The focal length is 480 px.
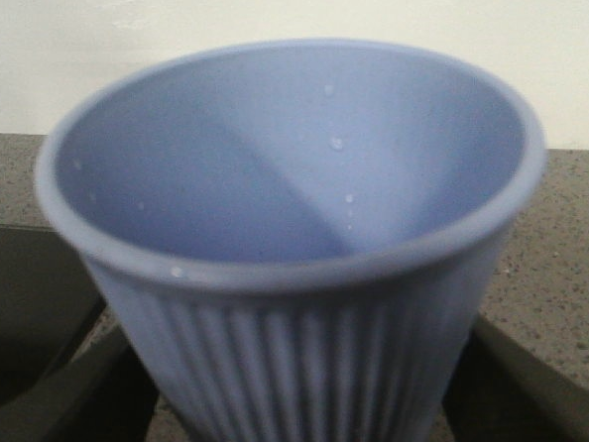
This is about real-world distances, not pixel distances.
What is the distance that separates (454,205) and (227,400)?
0.053 metres

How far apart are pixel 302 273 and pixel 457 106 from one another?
0.055 meters

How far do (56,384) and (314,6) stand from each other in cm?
23.7

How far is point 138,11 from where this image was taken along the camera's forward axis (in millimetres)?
281

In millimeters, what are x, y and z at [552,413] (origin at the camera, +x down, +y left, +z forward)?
(28, -37, 71)

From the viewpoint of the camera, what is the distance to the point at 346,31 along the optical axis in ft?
0.878

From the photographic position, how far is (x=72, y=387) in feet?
0.262

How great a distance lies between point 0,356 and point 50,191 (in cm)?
13.5

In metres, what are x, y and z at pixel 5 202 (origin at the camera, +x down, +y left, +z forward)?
(-0.010, 0.159, 0.273)

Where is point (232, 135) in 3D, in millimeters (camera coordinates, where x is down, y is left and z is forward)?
(-20, 14, 111)

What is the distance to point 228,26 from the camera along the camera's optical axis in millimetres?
278

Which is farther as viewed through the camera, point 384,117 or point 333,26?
point 333,26

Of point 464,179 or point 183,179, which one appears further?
point 183,179

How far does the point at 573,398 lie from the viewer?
7.5 centimetres

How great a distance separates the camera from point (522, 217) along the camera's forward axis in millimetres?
234

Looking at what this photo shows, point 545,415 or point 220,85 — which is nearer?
point 545,415

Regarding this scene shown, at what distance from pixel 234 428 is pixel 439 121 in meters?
0.067

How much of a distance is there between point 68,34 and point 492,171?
29.5cm

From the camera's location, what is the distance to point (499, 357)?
8.8 cm

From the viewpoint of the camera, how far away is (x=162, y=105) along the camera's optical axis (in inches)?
4.00

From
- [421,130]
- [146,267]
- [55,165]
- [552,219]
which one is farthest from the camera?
[552,219]

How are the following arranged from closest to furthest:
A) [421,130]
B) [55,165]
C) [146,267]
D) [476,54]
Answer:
[146,267] → [55,165] → [421,130] → [476,54]

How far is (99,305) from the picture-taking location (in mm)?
198
